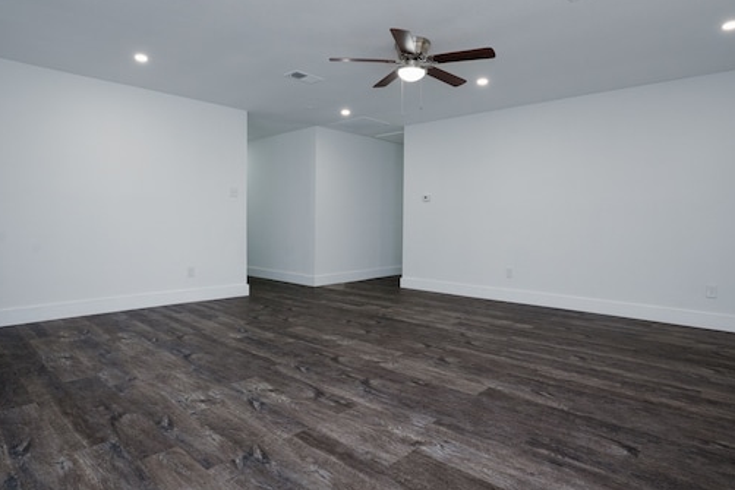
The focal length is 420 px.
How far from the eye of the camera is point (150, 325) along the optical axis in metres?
4.17

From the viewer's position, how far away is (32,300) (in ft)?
13.7

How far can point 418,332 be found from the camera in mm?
4132

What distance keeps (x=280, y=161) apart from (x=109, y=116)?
307 centimetres

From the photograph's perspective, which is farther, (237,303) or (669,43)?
(237,303)

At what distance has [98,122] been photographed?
451 centimetres

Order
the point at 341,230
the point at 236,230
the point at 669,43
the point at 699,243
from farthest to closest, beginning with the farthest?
the point at 341,230 > the point at 236,230 > the point at 699,243 > the point at 669,43

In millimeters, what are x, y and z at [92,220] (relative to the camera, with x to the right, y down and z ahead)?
(-3035, -280, 4522)

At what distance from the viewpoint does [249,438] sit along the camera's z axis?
6.81ft

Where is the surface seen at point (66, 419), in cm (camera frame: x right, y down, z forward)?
(-159, 92, 222)

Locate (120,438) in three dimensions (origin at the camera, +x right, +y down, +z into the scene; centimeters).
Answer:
(-120, 93, 204)

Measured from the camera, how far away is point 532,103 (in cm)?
545

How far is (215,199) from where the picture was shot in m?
5.62

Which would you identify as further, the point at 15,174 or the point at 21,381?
the point at 15,174

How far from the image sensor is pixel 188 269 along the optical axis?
17.6ft

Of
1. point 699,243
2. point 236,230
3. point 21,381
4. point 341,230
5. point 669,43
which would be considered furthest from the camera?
point 341,230

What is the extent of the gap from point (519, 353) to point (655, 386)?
0.93m

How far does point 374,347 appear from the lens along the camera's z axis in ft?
11.9

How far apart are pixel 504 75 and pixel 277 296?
13.1 ft

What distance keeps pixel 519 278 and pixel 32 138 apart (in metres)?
5.85

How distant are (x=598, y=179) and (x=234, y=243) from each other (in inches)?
188

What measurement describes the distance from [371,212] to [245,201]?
8.36 ft

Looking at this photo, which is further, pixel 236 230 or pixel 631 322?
pixel 236 230
